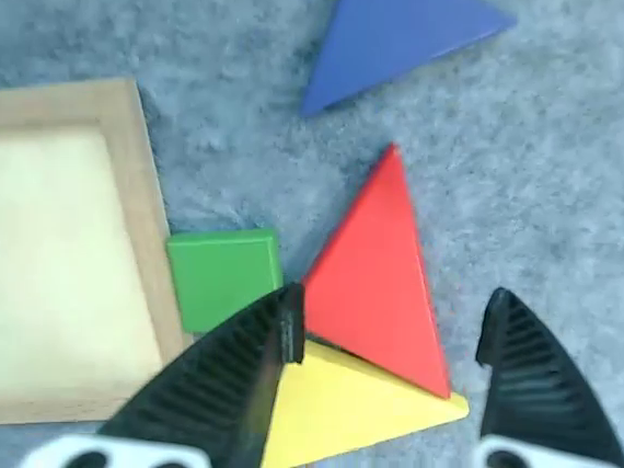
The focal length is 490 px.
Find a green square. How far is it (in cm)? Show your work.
Location: (224, 275)
Edges: (174, 286), (280, 266)
Size in the image = sqrt((280 - 174)^2 + (286 - 266)^2) = 108 px
Actual size: about 3.6 cm
Depth = focal length * actual size / size in the image = 490 * 3.6 / 108 = 16.3 cm
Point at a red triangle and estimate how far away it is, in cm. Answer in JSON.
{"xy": [373, 271], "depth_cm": 15.8}
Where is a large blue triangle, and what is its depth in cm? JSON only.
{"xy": [393, 23], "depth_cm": 13.2}
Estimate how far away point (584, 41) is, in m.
0.141
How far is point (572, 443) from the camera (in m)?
0.076
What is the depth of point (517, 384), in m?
0.089
